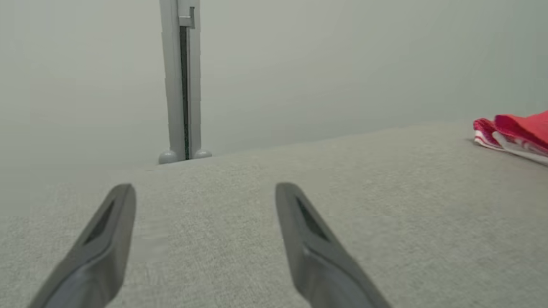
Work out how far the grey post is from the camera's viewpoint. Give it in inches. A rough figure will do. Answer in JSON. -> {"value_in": 24}
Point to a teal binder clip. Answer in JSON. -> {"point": null}
